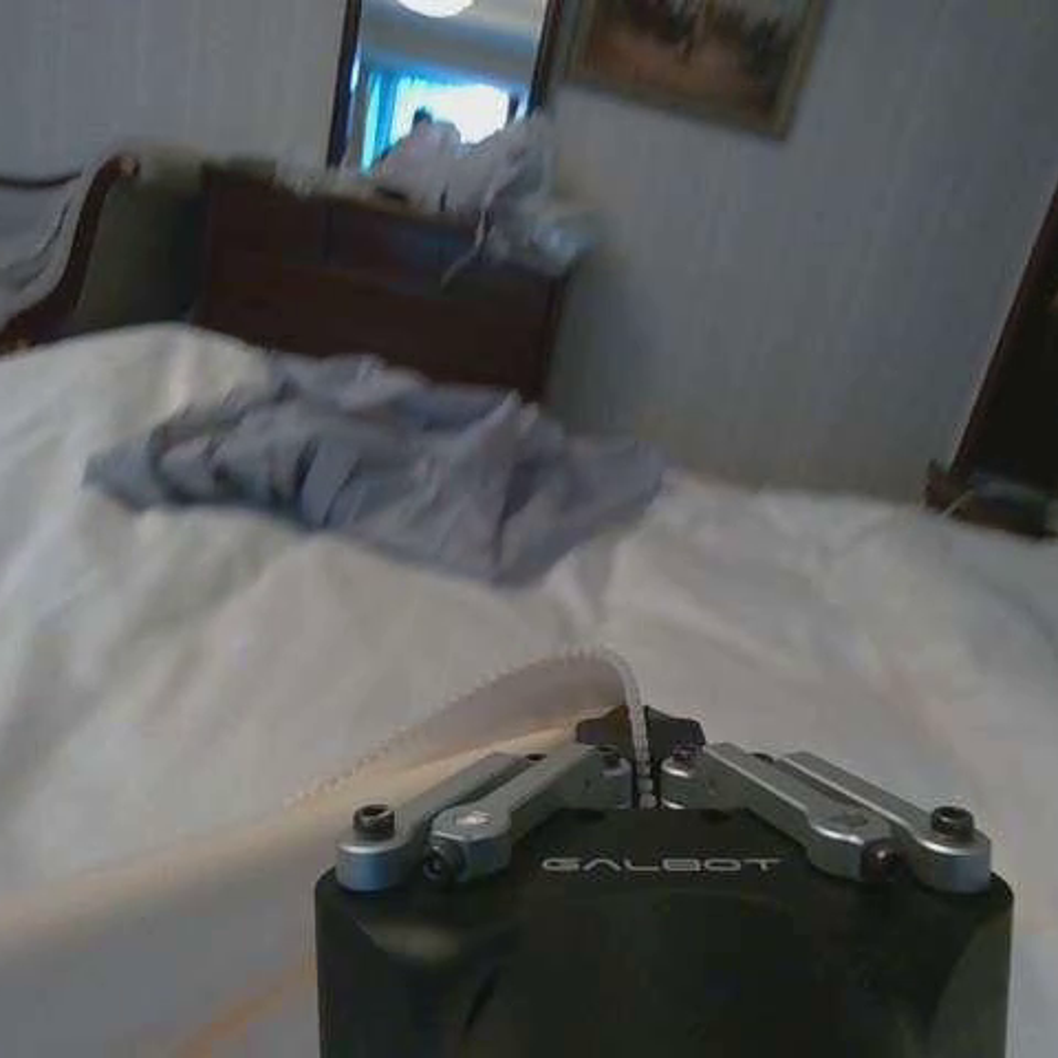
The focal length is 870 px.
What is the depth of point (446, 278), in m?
2.676
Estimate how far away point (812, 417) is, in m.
3.252
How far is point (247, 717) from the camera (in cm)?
49.7
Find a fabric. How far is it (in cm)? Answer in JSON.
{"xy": [455, 479], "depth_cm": 85.3}
